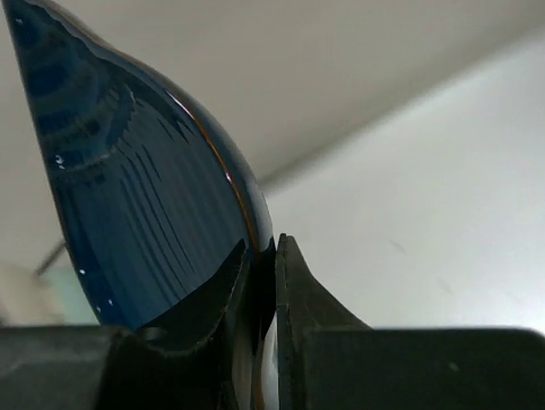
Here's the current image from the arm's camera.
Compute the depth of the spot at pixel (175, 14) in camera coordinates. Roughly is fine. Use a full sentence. Seen from the camera, the spot at pixel (175, 14) lies at a depth of 44 centimeters.
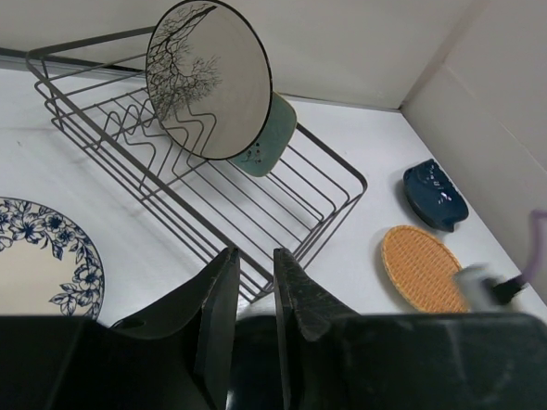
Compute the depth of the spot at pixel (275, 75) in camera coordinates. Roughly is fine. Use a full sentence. Seen from the camera, the spot at pixel (275, 75) lies at a depth of 79 centimeters.
